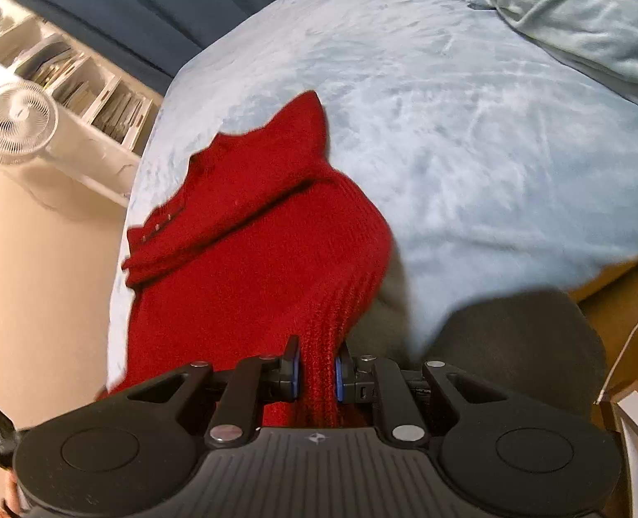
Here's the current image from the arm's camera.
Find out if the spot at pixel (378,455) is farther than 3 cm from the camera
yes
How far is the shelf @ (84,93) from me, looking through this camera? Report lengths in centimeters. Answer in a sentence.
Judging by eye, the shelf @ (84,93) is 98.8 cm from the camera.
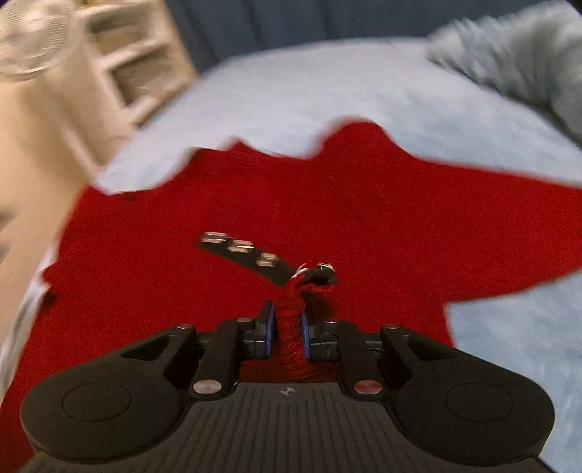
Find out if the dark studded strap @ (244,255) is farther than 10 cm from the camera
yes
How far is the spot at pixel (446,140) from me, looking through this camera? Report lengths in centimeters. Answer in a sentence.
Judging by eye, the spot at pixel (446,140) is 29.4 cm from the camera.
